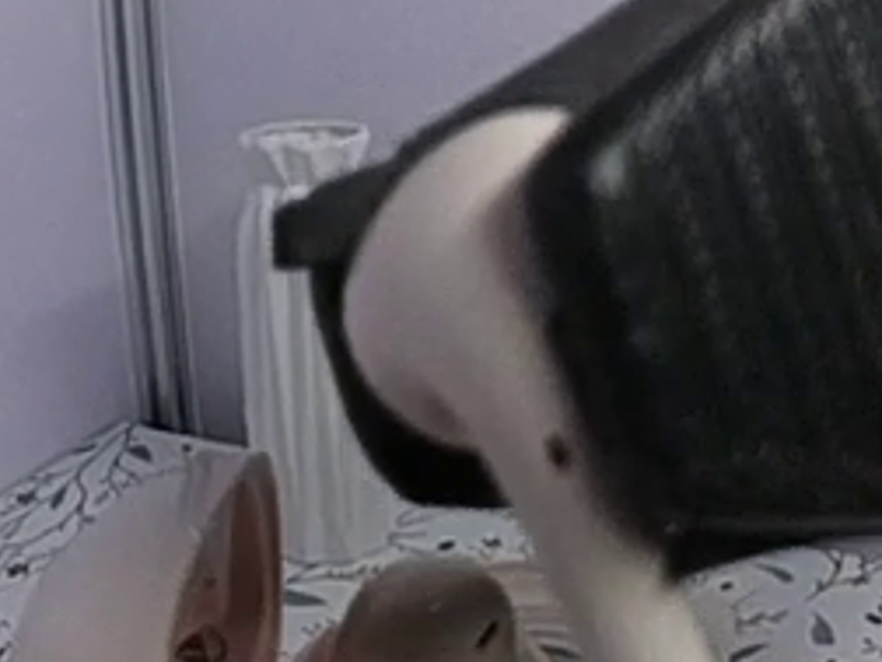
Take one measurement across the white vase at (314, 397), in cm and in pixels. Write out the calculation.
Physical size: about 24.2 cm
Edge pixels: (296, 125), (326, 559)
Size in the image = sqrt((326 - 296)^2 + (559 - 125)^2) = 435 px
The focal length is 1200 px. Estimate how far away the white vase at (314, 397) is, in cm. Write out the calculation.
Distance = focal length * physical size / size in the image = 1200 * 24.2 / 435 = 66.8 cm
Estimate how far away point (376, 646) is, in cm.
9.1
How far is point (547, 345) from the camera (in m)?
0.04
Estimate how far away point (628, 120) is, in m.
0.04
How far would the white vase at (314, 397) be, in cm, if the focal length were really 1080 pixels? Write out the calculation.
Distance = focal length * physical size / size in the image = 1080 * 24.2 / 435 = 60.1 cm
